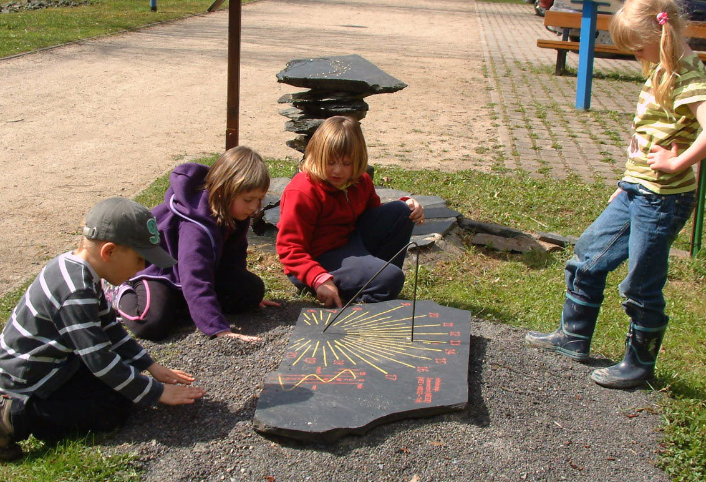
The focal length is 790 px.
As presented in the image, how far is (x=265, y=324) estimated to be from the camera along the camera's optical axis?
3.74m

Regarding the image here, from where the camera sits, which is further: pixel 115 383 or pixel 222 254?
pixel 222 254

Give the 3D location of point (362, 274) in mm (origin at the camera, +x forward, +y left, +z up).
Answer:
(3840, -47, -161)

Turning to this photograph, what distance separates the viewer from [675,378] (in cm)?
343

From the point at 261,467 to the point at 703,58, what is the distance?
11.9 m

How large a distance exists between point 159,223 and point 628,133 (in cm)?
641

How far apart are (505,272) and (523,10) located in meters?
21.6

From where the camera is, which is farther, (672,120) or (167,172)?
(167,172)

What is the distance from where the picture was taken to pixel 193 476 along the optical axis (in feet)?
8.63

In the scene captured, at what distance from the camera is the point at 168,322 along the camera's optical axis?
11.8 ft

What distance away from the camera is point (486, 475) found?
2.62 meters

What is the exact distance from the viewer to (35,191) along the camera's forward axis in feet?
19.6

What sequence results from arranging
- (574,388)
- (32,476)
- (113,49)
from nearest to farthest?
(32,476) → (574,388) → (113,49)

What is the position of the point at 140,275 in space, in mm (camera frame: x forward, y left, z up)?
(3682, 984, -160)

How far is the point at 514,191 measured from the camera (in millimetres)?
6182

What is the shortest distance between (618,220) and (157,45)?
11.4 m

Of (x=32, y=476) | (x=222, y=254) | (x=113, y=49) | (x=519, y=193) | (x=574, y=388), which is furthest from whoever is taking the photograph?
(x=113, y=49)

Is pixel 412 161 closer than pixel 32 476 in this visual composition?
No

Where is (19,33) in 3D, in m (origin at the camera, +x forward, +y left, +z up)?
(13.58, 5.74, 3.56)

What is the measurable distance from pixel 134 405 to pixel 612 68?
12.2 m

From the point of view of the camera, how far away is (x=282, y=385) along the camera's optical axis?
3003 millimetres

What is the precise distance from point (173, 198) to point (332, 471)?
5.16ft

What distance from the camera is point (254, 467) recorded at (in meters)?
2.67
